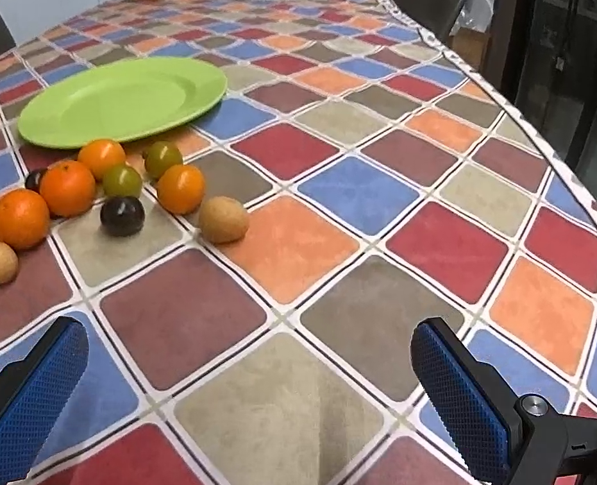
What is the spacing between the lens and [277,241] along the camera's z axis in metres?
0.238

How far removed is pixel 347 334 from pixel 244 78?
345 millimetres

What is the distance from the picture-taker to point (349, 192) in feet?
0.916

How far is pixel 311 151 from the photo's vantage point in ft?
1.037

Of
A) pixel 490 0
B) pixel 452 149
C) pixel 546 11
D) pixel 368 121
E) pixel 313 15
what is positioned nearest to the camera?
pixel 452 149

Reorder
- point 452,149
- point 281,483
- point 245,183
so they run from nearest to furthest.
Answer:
1. point 281,483
2. point 245,183
3. point 452,149

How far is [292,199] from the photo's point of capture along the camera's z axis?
0.269 meters

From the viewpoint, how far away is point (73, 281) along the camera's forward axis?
0.202 m

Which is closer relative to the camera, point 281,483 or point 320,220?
point 281,483

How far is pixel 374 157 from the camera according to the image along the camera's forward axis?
0.315 metres

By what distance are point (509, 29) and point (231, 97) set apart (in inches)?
73.75

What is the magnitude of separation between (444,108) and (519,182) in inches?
5.61

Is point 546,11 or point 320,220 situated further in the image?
point 546,11

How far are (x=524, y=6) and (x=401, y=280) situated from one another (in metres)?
2.008

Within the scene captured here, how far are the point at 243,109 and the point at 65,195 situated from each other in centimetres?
20.1

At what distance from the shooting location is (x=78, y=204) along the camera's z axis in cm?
23.1

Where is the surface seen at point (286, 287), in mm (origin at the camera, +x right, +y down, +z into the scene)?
(-6, 24, 213)

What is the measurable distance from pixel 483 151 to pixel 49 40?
0.844 metres

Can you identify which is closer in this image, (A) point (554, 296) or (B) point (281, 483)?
(B) point (281, 483)

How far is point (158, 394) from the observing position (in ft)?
0.528

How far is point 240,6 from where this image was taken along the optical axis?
784 mm

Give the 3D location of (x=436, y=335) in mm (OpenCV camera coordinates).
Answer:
(38, 26, 101)

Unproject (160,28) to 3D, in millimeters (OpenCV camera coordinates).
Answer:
(-254, -402, 634)
